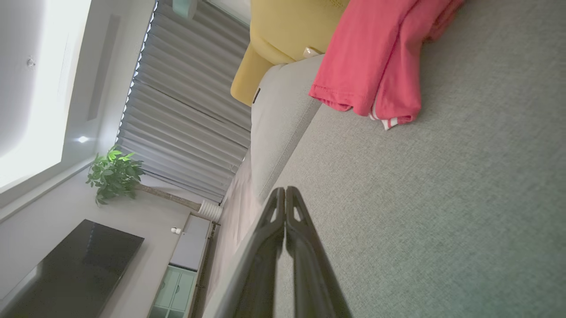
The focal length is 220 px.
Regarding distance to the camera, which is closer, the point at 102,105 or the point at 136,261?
the point at 136,261

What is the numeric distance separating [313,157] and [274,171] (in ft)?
1.219

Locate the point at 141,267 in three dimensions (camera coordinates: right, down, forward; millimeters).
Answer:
(-1646, 1055, 2478)

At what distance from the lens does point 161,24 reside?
3.096 m

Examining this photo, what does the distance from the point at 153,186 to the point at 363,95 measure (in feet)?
14.016

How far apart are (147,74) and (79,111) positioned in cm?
106.7

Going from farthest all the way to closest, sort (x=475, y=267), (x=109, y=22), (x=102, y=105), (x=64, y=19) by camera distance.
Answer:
(x=102, y=105)
(x=109, y=22)
(x=64, y=19)
(x=475, y=267)

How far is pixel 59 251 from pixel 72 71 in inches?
79.31

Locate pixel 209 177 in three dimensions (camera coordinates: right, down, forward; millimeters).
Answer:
(-1426, 24, 4192)

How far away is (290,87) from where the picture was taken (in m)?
0.841

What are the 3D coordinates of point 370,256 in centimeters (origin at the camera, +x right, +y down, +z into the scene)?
(6.9, 6.4, 17.1)

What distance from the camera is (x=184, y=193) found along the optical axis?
4109 mm

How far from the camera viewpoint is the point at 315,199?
26.7cm

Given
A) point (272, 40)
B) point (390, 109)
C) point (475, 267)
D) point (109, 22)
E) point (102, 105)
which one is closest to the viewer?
point (475, 267)

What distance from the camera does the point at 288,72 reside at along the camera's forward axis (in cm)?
107.0

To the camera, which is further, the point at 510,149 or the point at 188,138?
the point at 188,138

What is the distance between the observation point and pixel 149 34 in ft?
10.271

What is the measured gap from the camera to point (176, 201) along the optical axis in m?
3.575

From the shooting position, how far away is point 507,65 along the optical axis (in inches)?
5.28

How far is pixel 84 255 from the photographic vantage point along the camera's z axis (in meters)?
2.177

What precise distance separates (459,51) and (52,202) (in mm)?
3884

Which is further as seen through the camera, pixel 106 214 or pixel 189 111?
pixel 189 111

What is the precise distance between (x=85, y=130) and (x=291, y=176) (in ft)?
13.948
